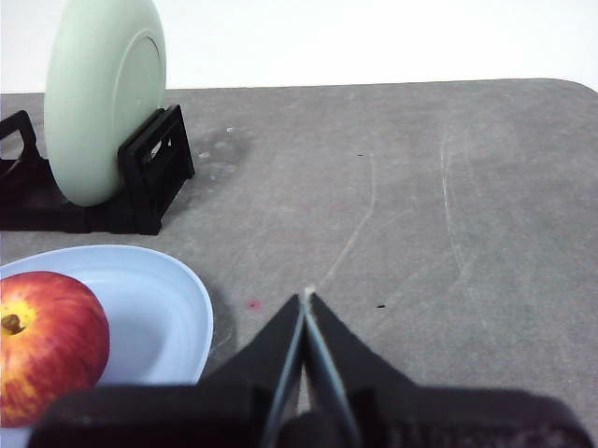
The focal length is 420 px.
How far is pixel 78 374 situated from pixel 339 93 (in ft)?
1.880

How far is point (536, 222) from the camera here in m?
0.363

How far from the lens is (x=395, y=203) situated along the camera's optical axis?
40.0cm

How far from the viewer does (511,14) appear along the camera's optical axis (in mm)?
644

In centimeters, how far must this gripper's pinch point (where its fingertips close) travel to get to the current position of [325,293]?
17.2

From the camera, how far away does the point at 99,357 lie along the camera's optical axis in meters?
0.219

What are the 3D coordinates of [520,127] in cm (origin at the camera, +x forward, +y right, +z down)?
(53.5, 27.1, -12.1)

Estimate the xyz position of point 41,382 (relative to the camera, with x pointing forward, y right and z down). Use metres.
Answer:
(0.190, -0.119, 0.072)

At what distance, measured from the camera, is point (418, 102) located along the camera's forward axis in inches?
24.76

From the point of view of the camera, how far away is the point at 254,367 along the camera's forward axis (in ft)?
0.277

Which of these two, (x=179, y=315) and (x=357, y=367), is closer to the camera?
(x=357, y=367)

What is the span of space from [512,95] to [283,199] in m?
0.435

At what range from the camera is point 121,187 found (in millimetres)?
363

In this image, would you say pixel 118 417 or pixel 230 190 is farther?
pixel 230 190

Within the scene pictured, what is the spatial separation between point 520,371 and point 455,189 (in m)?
0.209

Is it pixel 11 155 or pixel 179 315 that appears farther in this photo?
pixel 11 155

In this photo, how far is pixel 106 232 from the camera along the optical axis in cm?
37.7

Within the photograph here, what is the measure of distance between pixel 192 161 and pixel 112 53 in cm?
19.6

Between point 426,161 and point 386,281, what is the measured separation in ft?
0.670

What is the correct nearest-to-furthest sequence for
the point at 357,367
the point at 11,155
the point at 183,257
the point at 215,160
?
the point at 357,367 → the point at 183,257 → the point at 215,160 → the point at 11,155

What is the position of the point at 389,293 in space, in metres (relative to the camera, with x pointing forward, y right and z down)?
(0.300, 0.059, 0.051)

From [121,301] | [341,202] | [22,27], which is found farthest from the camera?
[22,27]

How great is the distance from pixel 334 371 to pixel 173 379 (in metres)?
0.192

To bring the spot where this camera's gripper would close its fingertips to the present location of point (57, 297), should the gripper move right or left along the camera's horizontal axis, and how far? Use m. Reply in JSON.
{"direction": "left", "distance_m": 0.122}

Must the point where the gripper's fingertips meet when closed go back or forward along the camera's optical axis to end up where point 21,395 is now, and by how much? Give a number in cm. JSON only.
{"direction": "forward", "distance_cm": 5.3}

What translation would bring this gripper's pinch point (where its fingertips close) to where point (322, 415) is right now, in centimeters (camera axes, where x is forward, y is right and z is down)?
(-4.0, 0.4, 1.7)

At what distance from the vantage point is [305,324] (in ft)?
0.358
